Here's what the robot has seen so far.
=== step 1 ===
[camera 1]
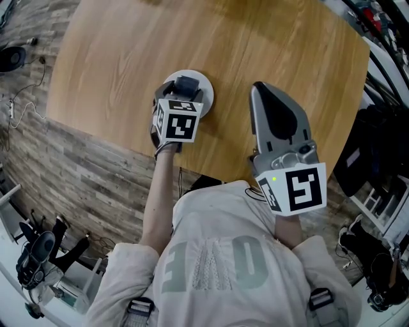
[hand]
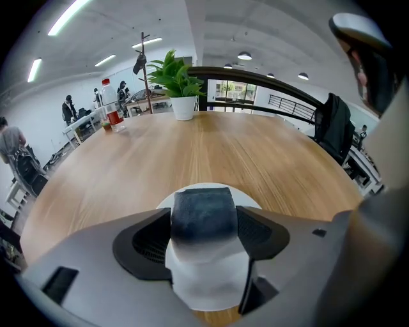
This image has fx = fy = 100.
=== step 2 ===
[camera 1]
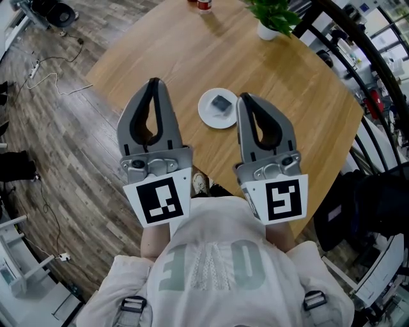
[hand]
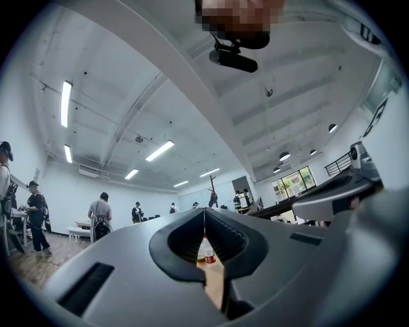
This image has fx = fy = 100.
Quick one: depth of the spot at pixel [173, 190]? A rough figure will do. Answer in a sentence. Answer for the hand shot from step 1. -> The camera sees the spot at pixel [173, 190] at a depth of 14cm.
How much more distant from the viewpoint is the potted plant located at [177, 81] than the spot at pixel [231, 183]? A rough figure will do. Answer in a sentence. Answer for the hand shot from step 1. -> The depth gap between the spot at pixel [231, 183] and the farther potted plant located at [177, 81] is 11cm.
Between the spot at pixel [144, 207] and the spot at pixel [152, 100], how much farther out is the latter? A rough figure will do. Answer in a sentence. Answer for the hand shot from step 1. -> The additional distance from the camera to the spot at pixel [152, 100], beyond the spot at pixel [144, 207], is 107cm.
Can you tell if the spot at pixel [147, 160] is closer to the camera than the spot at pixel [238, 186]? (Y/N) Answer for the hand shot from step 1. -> N.
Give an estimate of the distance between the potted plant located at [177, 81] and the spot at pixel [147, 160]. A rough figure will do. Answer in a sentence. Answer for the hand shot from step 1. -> distance from the potted plant located at [177, 81] to the spot at pixel [147, 160] is roughly 28cm
